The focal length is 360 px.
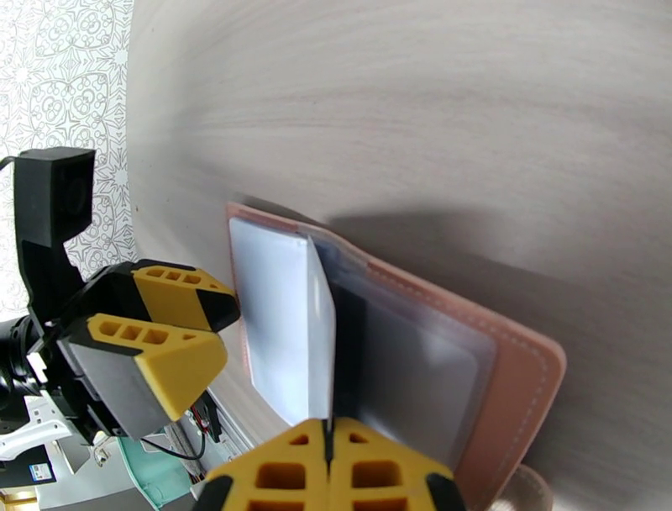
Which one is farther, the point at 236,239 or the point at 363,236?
the point at 236,239

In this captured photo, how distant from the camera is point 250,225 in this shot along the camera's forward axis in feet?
0.48

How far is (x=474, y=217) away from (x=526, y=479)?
0.237 feet

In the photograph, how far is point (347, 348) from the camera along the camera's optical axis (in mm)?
113

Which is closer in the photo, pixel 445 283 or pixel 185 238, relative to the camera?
pixel 445 283

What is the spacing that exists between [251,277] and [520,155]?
0.390ft

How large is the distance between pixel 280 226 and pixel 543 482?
0.13m

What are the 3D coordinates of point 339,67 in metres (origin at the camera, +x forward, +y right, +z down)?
(0.096, 0.002, -0.059)

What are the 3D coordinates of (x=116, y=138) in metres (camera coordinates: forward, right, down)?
(0.519, -0.397, -0.222)

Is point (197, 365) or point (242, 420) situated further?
point (242, 420)

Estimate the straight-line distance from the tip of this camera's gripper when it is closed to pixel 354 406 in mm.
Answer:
25

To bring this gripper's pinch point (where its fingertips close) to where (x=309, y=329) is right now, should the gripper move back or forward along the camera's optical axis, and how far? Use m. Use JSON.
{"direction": "forward", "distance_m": 0.027}

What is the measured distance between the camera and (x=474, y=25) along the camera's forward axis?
61mm

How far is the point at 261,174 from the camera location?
5.72 inches

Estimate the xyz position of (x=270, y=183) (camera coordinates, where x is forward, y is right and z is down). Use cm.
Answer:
(14.2, -2.6, -3.1)

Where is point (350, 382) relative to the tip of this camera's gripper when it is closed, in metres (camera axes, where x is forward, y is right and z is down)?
(0.024, 0.003, -0.008)

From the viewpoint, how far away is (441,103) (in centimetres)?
7.5

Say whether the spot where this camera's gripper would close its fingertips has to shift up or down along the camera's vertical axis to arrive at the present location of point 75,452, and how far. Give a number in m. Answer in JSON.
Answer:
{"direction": "down", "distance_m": 0.542}

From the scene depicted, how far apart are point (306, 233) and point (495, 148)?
0.237 ft

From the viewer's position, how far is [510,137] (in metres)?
0.06

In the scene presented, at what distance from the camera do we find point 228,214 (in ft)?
0.58

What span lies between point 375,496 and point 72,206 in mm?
169

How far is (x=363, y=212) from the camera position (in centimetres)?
10.4

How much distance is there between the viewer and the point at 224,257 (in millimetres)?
198

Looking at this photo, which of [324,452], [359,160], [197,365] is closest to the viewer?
[324,452]

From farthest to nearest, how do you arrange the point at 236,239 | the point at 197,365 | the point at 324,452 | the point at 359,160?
the point at 236,239 → the point at 197,365 → the point at 359,160 → the point at 324,452

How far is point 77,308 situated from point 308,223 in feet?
0.42
